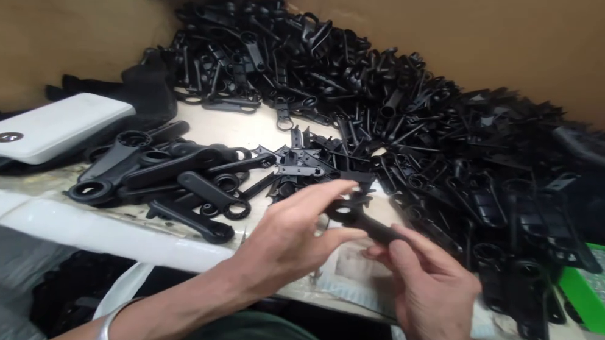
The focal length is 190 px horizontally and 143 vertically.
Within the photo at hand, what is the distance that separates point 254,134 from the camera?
346mm

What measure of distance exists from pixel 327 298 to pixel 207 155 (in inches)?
9.87

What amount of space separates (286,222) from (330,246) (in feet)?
0.17

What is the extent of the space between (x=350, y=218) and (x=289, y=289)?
0.414ft

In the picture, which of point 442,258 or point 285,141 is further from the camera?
point 285,141

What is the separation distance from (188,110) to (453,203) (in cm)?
47.3

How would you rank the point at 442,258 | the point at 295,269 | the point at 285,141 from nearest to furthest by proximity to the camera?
the point at 295,269 → the point at 442,258 → the point at 285,141

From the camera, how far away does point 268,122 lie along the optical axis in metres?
0.37

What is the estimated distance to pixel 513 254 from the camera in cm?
22.2

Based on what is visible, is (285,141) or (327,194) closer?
(327,194)

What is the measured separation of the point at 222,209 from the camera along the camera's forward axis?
0.747 feet

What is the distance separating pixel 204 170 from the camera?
0.24 metres

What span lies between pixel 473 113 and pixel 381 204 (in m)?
0.38

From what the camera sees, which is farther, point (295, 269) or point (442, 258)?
point (442, 258)

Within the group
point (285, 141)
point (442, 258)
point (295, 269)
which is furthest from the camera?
point (285, 141)

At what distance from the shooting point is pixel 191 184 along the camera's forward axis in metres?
0.22

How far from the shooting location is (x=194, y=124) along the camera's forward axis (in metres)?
0.33

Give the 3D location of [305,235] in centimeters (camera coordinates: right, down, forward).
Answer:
(0.2, 6.5, 14.4)

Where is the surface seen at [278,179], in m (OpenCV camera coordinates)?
(-0.034, 0.018, 0.271)

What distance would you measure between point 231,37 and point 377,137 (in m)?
0.38

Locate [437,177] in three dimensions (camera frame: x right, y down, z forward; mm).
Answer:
(215, 16, 292)

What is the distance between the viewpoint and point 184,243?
18.9 cm

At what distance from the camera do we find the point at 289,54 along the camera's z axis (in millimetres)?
362
